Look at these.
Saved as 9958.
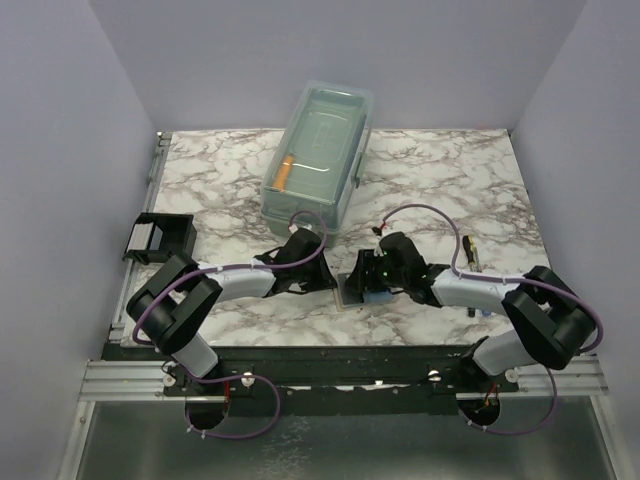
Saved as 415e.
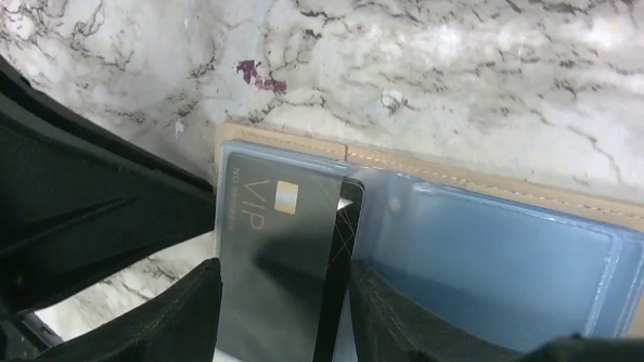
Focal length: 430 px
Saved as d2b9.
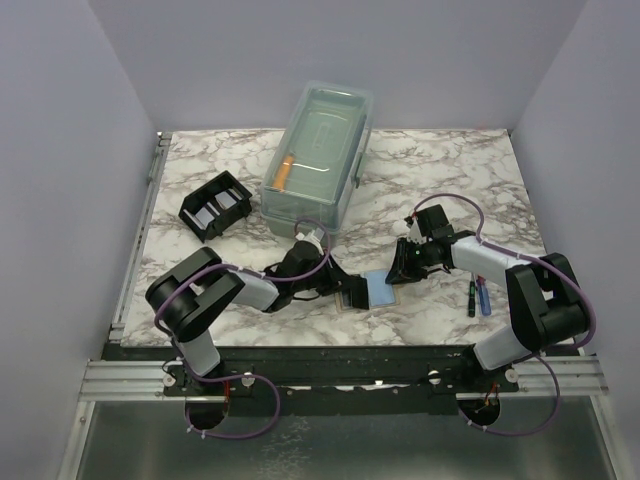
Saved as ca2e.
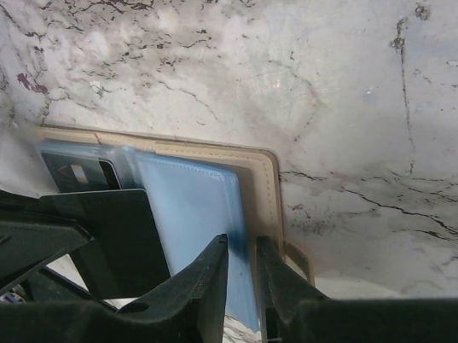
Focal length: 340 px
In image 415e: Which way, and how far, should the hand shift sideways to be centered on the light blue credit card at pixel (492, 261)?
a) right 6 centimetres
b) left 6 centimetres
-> a)
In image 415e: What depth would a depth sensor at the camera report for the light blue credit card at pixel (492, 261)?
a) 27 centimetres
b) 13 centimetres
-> b)
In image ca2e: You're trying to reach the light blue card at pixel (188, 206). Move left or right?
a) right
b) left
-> b)
